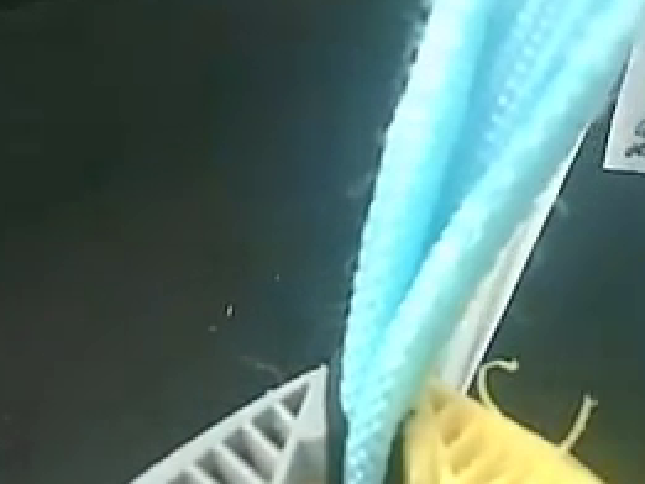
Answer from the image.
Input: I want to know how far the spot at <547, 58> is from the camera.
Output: About 13.3 centimeters.
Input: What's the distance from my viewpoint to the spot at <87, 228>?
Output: About 41.2 centimeters.
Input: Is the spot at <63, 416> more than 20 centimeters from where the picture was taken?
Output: Yes.
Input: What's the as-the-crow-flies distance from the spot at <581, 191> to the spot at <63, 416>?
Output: About 18.3 centimeters.
